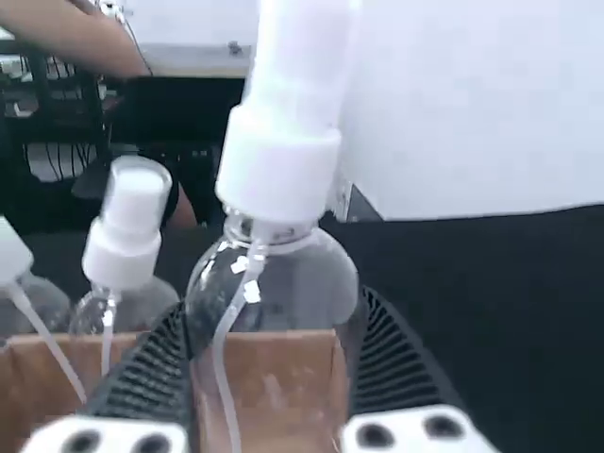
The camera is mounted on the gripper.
### Which one is closer up, point column 323, row 300 or point column 73, row 119?
Point column 323, row 300

### Is point column 222, row 22 set back farther from the camera than point column 494, row 368? Answer yes or no.
Yes

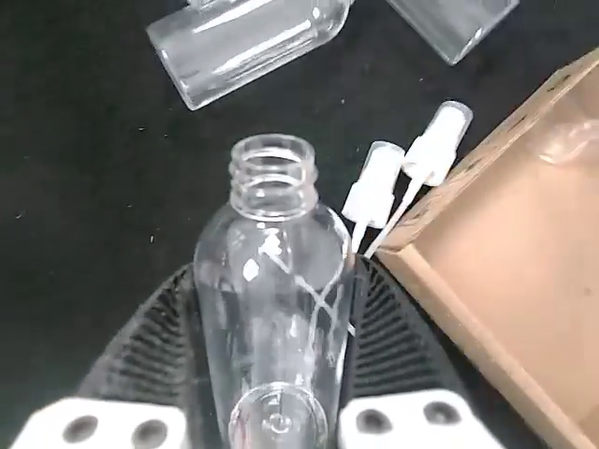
### Which one is closer up, point column 576, row 349 or point column 567, row 83?
Point column 567, row 83

### Is point column 556, row 222 set back farther from the camera than point column 387, row 299? Answer yes or no.
Yes

